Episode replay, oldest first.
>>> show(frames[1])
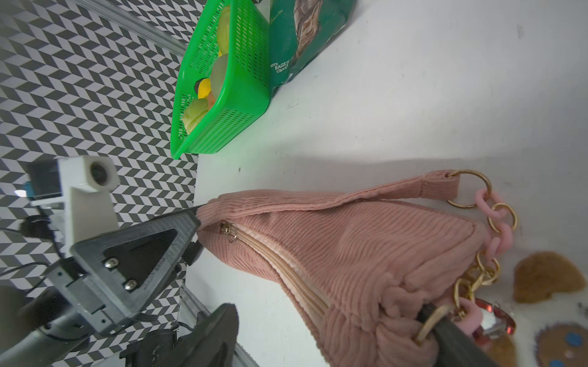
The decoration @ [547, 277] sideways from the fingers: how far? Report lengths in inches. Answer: 5.7 inches right
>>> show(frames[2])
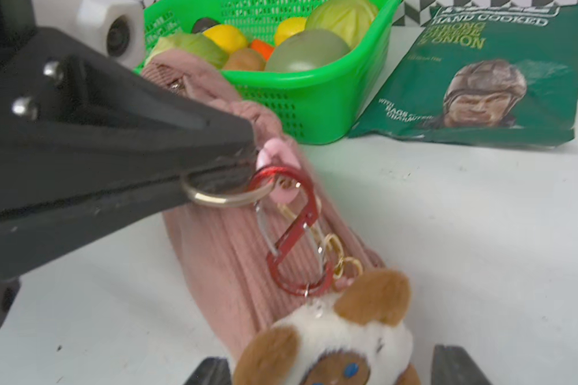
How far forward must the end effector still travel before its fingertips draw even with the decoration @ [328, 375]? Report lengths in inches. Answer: Around 1.0 inches
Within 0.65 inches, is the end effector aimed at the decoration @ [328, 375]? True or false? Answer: False
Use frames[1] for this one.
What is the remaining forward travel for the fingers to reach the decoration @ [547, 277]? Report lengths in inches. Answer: Around 1.2 inches
